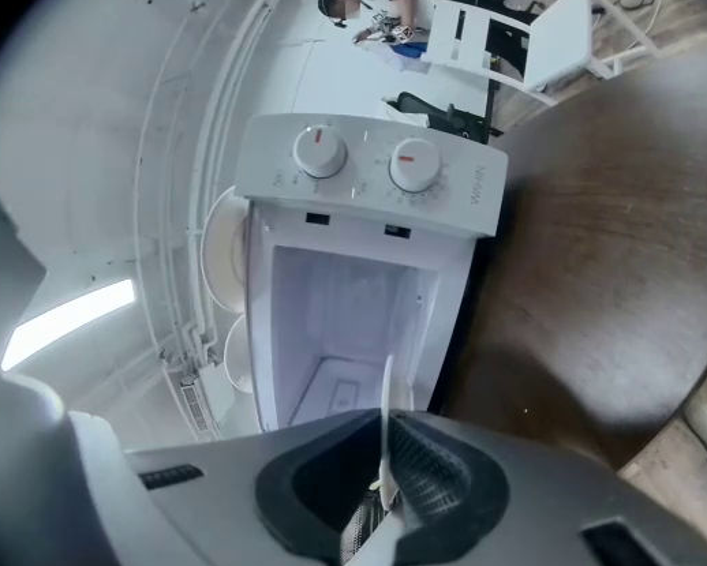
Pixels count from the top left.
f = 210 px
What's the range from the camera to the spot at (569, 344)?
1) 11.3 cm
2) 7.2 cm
2
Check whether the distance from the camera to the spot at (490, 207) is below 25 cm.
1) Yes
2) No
1
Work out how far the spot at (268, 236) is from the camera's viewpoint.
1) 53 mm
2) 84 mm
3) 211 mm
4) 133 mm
3
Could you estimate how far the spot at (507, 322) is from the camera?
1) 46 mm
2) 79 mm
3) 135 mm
3
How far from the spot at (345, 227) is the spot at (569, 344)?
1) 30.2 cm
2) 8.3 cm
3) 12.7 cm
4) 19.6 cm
4
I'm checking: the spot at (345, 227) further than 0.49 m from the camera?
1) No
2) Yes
1
